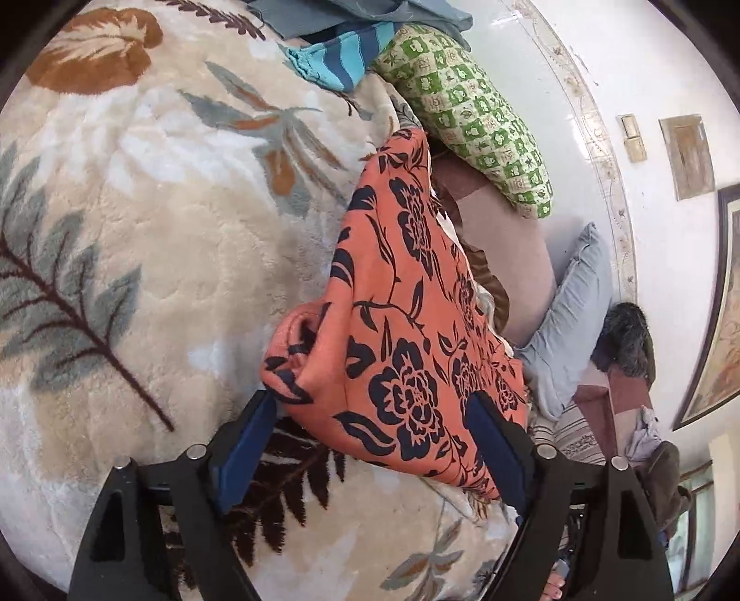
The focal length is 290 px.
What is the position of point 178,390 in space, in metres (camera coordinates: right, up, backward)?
(-0.064, -0.025, -0.078)

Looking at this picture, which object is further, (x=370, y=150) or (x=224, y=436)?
(x=370, y=150)

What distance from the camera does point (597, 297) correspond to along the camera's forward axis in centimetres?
68.1

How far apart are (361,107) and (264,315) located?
0.348 m

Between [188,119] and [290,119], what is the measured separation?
3.87 inches

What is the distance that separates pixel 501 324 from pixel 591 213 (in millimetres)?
649

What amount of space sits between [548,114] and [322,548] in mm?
1054

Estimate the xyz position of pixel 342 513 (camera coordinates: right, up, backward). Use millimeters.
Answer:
(-14, -105, -124)

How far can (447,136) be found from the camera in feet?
1.428

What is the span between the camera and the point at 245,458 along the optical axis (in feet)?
0.245

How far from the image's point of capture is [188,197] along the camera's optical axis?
8.8 centimetres

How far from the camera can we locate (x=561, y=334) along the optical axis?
2.075 ft

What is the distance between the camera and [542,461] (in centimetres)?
6.3

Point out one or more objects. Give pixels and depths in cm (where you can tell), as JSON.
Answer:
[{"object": "green checked pillow", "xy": [472, 116], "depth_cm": 38.7}, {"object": "cream leaf-patterned blanket", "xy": [139, 241], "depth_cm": 7.4}, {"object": "striped blue cloth", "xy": [342, 51]}, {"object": "orange floral garment", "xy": [407, 333]}]

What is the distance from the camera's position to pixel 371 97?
313 mm

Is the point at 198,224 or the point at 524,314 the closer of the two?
the point at 198,224

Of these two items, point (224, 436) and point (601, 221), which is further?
point (601, 221)

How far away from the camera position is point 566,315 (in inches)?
25.38
